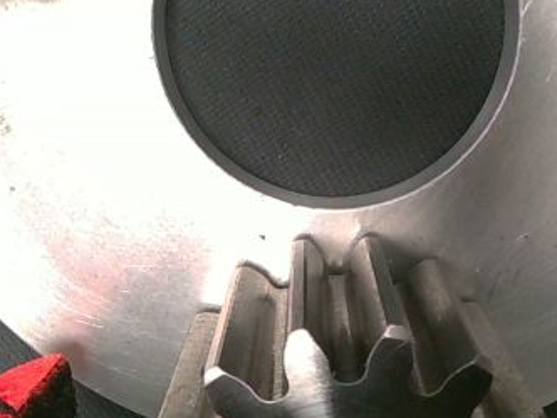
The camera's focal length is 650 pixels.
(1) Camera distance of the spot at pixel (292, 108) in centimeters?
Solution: 9.8 centimetres.
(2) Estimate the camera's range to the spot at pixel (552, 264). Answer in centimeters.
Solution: 9.6 centimetres.
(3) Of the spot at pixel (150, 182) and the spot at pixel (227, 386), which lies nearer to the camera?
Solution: The spot at pixel (227, 386).
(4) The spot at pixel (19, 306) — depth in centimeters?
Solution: 10.4 centimetres.
